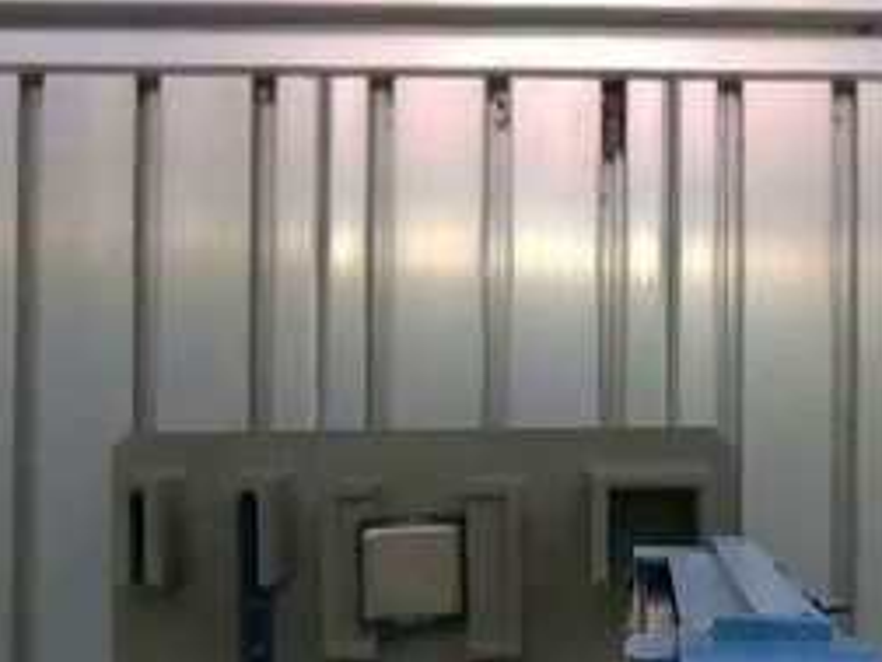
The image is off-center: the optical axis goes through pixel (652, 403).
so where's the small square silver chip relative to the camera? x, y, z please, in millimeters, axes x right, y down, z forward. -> (-77, 54, 455)
